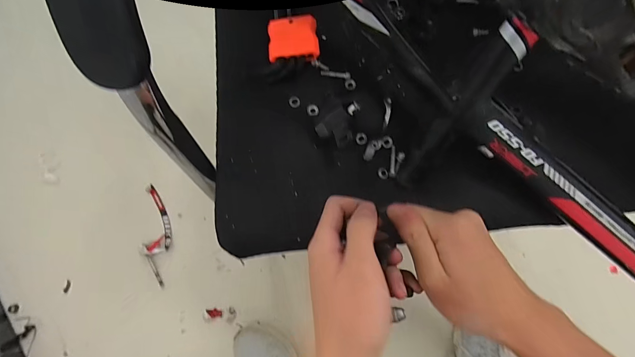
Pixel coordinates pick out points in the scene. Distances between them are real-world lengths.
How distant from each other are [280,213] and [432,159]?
0.538 ft

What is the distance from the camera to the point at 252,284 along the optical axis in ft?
2.46

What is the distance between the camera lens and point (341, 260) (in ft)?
0.73

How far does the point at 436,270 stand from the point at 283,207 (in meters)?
0.16

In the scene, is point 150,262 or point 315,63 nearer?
point 315,63

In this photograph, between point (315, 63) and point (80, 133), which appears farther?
point (80, 133)

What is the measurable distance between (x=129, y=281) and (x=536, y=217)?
82.5 centimetres

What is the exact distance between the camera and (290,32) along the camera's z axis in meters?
0.35

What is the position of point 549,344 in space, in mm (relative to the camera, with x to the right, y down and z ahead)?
(152, 109, 213)

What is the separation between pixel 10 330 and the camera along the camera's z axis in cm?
73.4

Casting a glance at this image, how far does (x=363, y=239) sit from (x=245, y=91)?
0.740 feet

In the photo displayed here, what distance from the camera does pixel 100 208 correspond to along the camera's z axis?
31.39 inches

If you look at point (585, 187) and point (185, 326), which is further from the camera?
point (185, 326)

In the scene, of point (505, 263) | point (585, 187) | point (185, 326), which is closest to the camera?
point (505, 263)

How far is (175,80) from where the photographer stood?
712 millimetres

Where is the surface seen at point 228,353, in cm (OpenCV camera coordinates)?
(-19.8, 38.8, 72.3)

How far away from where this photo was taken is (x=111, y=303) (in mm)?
758

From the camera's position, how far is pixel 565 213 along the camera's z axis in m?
0.32

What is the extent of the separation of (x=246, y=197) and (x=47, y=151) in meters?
0.78

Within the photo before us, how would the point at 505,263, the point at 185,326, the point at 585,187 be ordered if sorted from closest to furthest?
the point at 505,263, the point at 585,187, the point at 185,326

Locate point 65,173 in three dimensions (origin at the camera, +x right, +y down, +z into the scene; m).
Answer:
(-0.629, -0.012, 0.811)

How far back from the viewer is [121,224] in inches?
31.07

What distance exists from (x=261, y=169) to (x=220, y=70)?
5.70 inches
